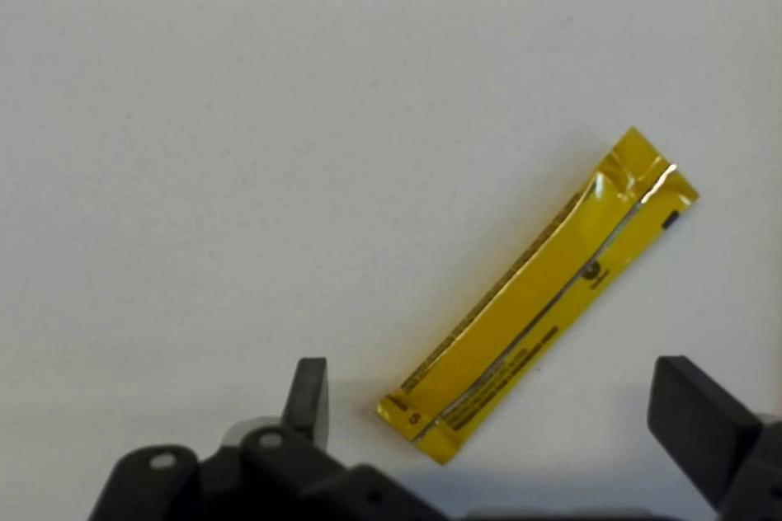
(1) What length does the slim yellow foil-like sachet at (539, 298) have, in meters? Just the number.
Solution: 0.108
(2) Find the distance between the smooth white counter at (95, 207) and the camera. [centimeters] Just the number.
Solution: 16.2
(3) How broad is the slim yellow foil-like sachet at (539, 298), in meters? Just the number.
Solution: 0.024
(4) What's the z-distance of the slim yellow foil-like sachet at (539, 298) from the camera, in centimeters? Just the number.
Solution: 17.0
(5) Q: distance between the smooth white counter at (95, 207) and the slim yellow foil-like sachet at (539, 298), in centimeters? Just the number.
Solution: 12.4
